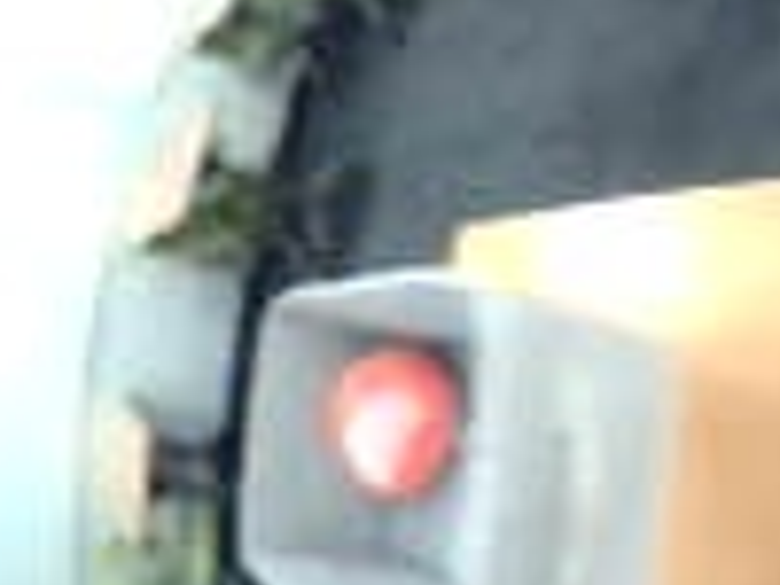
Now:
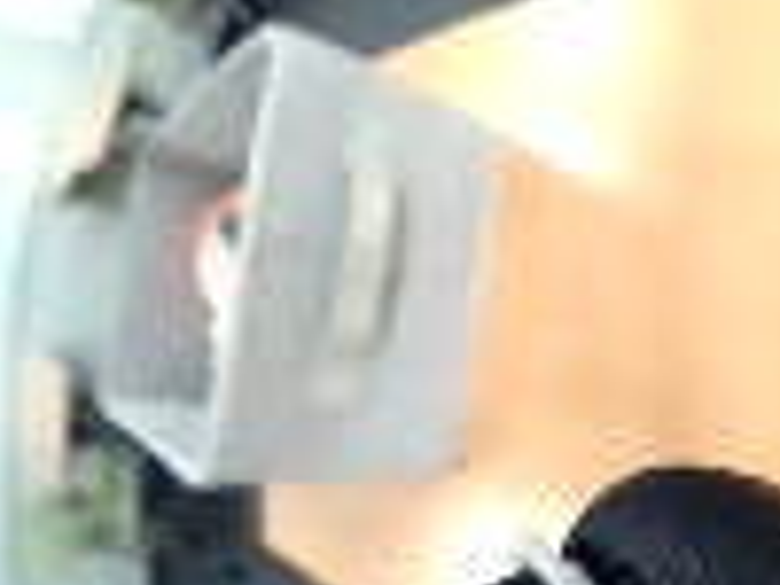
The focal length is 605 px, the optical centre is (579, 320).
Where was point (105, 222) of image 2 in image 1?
[184, 281]
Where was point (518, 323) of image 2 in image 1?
[703, 541]
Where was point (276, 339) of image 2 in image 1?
out of view
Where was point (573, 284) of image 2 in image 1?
[761, 514]
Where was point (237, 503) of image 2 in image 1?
hidden
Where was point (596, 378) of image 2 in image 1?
out of view
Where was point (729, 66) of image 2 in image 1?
out of view
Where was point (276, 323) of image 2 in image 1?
out of view
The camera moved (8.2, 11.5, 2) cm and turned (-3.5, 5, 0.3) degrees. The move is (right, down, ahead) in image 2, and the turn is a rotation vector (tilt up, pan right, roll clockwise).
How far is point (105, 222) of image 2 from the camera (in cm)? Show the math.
In image 1: (184, 281)
Lens distortion: too large to triangulate
Depth ~ 223.1 cm
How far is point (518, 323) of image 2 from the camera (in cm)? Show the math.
In image 1: (703, 541)
Lens distortion: too large to triangulate
Depth ~ 35.7 cm
